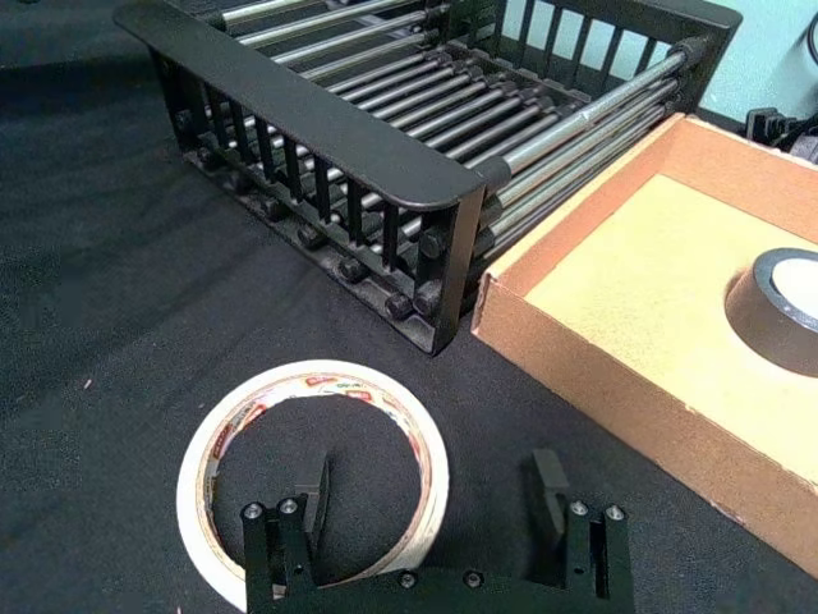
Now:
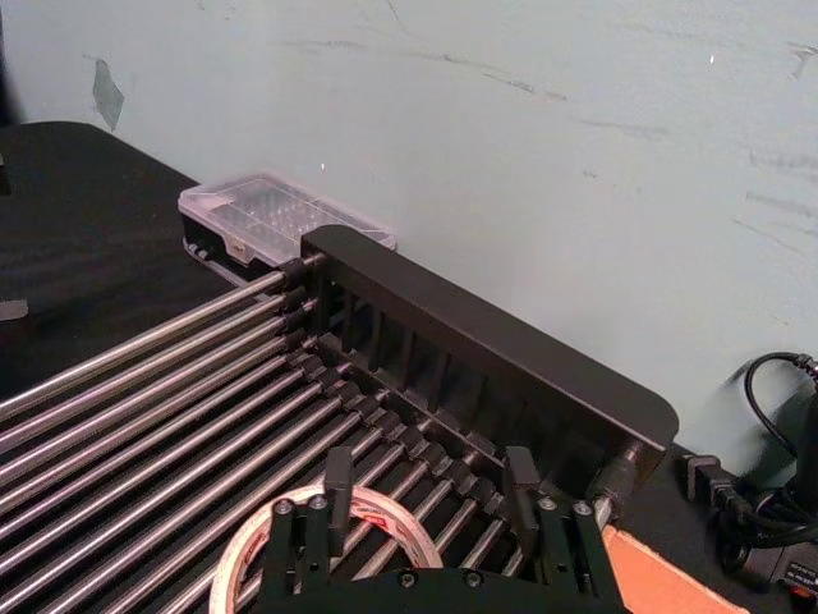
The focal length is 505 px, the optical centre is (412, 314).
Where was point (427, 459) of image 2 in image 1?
[538, 106]
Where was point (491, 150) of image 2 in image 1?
out of view
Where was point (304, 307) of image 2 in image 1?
[440, 9]
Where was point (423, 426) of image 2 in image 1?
[534, 90]
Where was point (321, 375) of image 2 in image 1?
[453, 64]
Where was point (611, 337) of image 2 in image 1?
hidden
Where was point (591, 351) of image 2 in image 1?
hidden
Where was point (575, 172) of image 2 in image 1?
out of view
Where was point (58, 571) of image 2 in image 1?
hidden
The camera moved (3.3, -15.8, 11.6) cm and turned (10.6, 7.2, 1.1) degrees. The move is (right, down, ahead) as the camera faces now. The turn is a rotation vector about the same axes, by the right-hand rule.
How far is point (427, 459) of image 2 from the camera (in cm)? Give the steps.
Same point in image 1: (538, 106)
Lens distortion: small
Without the rotation = (538, 106) rotated by (-10.6, -7.2, -1.1) degrees = (464, 210)
Parallax in y = 210 − 459 = -249 px
Pixels from centre = 210 − 314 = -104 px
Depth = (focal length × move down − pixels from centre × move ahead) ÷ parallax = (505 × (-15.8) − (-104) × 11.6) ÷ (-249) = (-7979 − (-1206.4)) ÷ (-249) = -6772.6 ÷ (-249) = 27.2 cm
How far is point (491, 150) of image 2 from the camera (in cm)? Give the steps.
Same point in image 1: out of view, so can't triangulate
Depth ≈ 31.1 cm
